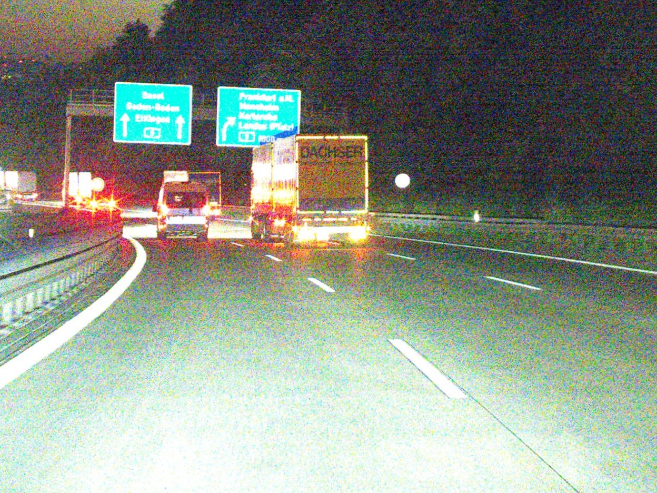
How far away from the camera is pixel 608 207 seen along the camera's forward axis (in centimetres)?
6737

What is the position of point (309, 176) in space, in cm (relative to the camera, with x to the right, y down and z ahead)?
(-64, -238, 6169)

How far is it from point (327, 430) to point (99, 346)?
25.8 ft

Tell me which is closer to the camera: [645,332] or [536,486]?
[536,486]

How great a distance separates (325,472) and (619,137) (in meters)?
58.8

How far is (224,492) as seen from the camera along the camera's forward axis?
32.1 ft

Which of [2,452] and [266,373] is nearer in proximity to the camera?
[2,452]

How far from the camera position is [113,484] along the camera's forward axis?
10.0 metres

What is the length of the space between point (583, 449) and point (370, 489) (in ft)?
7.02

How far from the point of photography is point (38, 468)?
10.7m

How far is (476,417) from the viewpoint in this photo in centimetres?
1329

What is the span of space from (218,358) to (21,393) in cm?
365

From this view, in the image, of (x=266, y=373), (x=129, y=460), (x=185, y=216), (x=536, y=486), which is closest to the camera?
(x=536, y=486)

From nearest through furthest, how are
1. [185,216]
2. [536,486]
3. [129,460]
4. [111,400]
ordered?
[536,486]
[129,460]
[111,400]
[185,216]

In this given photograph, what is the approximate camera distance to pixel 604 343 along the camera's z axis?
20.2 meters

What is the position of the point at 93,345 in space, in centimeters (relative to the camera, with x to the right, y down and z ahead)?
(-260, 109, 1996)

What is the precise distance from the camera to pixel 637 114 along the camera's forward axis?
68.6 metres

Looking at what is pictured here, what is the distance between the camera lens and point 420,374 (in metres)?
16.6

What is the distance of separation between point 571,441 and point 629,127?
67265 millimetres

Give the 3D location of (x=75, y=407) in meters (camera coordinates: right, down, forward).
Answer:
(-1.95, 1.23, 13.87)

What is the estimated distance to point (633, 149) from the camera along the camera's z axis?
217 feet

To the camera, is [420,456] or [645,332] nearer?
[420,456]

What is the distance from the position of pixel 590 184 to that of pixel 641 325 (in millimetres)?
48621
